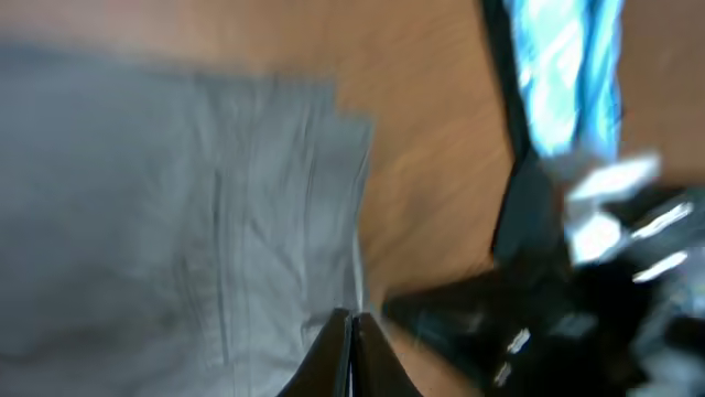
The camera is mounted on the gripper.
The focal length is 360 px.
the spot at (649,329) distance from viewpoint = 15.8cm.
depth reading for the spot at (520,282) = 18.0cm.
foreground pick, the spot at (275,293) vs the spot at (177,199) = The spot at (177,199).
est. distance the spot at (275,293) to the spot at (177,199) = 10.8cm.
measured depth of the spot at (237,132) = 27.6cm.
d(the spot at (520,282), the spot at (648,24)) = 74.9cm.
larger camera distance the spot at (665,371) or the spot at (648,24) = The spot at (648,24).
